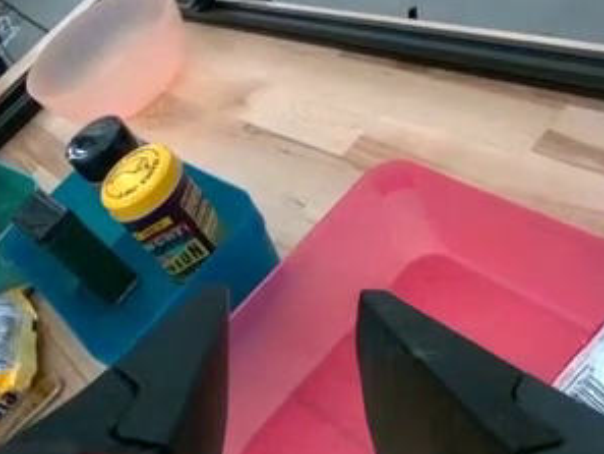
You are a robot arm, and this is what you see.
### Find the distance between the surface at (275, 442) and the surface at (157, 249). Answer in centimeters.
That's roughly 12.5 centimeters.

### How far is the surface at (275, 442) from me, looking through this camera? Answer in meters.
Around 0.352 meters.

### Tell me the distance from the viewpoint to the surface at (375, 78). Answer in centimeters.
That's 50.9 centimeters.

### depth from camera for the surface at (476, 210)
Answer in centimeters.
Depth: 32.9 centimeters.

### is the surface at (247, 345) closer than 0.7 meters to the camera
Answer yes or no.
Yes

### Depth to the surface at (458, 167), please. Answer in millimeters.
About 421 millimeters from the camera.

